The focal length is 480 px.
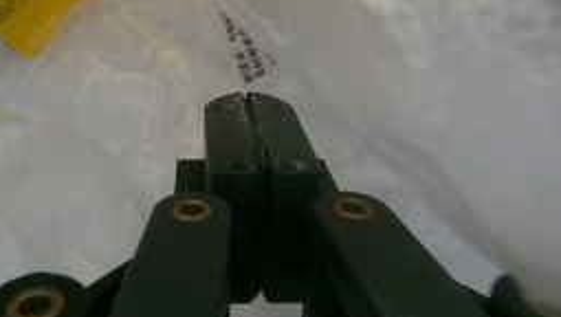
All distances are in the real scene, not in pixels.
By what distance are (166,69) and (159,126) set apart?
0.066 feet

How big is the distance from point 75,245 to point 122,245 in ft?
0.047

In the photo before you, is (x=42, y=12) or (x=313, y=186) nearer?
(x=313, y=186)

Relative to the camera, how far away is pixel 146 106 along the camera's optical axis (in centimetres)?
15.1

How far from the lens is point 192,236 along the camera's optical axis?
0.068 m

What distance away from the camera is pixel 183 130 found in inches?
5.80

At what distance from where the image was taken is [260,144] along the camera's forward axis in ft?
0.300

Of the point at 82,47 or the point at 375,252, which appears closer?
the point at 375,252

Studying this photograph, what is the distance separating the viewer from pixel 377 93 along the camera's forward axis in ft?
0.438

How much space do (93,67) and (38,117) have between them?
0.025 m

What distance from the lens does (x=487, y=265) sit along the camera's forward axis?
0.376ft

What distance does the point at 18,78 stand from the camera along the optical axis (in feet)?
0.514

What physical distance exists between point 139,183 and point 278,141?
0.232 feet

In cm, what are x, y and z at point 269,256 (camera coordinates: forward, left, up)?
(8.3, 0.2, -1.7)

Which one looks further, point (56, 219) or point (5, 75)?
point (5, 75)

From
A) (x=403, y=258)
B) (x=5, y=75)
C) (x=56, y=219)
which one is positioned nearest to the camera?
(x=403, y=258)

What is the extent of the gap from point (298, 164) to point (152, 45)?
0.312ft

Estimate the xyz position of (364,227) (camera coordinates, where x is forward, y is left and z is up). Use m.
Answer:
(0.074, -0.012, -0.010)

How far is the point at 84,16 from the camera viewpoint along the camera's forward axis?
16.1 cm

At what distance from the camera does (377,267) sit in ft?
0.214

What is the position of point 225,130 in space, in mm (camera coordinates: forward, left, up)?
(93, 11, 5)

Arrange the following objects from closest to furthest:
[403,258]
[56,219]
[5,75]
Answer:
[403,258], [56,219], [5,75]

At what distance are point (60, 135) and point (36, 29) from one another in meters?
0.036
